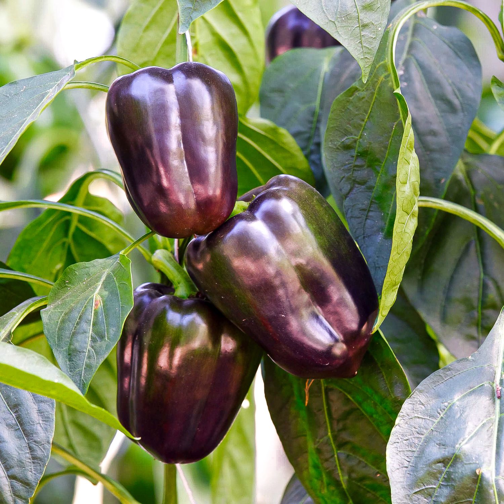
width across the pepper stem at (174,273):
1 cm
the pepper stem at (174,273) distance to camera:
44 cm
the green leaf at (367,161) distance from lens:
42 cm
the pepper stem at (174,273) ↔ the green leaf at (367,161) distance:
11 cm
